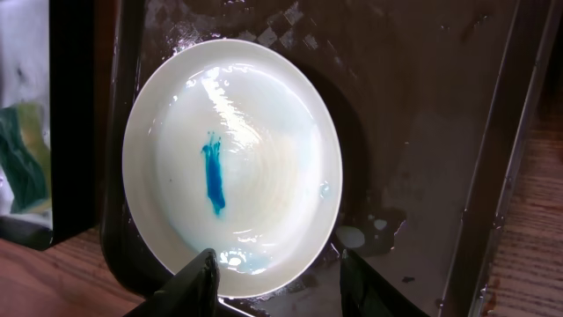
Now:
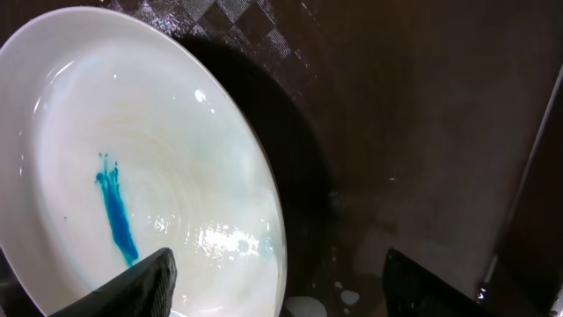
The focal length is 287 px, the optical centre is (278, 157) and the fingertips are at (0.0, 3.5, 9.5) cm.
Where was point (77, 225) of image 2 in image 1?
[181, 185]
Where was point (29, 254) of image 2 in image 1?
[142, 205]
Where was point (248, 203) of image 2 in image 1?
[313, 161]
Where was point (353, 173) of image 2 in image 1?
[382, 140]
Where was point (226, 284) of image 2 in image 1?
[290, 221]
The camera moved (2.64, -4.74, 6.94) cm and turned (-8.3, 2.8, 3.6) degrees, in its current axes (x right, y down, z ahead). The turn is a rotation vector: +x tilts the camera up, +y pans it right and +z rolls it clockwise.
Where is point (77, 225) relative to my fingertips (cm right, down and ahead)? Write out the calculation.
In image 1: (181, 185)
Lens distortion: small
Without the rotation = (181, 185) rotated by (8.3, -2.8, -3.6) degrees = (166, 150)
Parallax in x = 166 - 77 = 89 px
Pixels from centre = 166 - 278 = -112 px
Depth = (focal length * move right - pixels from centre * move ahead) / parallax = (287 * 2.64 - (-112) * 6.94) / 89 = (757.68 - (-777.28)) / 89 = 1534.96 / 89 = 17.2 cm
Right of the camera ~ -12.2 cm
Down from the camera ~ 4.2 cm
Offset = (right, down, depth) - fingertips = (-12.2, 4.2, 17.2) - (0.0, 3.5, 9.5) = (-12.2, 0.7, 7.7) cm
Between the fingers? no
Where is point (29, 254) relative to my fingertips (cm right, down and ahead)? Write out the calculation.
In image 1: (142, 205)
Lens distortion: small
Without the rotation = (142, 205) rotated by (8.3, -2.8, -3.6) degrees = (129, 173)
Parallax in x = 129 - 29 = 100 px
Pixels from centre = 129 - 278 = -149 px
Depth = (focal length * move right - pixels from centre * move ahead) / parallax = (287 * 2.64 - (-149) * 6.94) / 100 = (757.68 - (-1034.06)) / 100 = 1791.74 / 100 = 17.9 cm
Right of the camera ~ -15.8 cm
Down from the camera ~ 6.1 cm
Offset = (right, down, depth) - fingertips = (-15.8, 6.1, 17.9) - (0.0, 3.5, 9.5) = (-15.8, 2.6, 8.4) cm
Between the fingers? no
